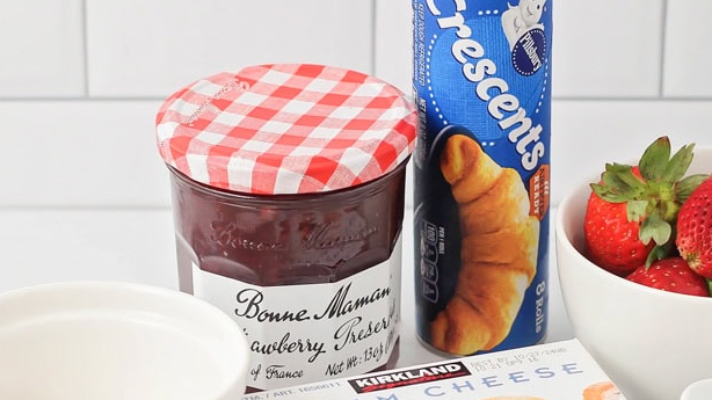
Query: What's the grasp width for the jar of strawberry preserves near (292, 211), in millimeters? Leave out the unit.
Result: 77
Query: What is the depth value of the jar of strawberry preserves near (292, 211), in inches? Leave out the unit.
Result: 31.8
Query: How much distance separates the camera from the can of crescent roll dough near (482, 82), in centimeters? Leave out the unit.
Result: 84.1
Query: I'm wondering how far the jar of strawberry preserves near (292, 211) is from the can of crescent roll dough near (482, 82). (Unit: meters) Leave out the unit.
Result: 0.083
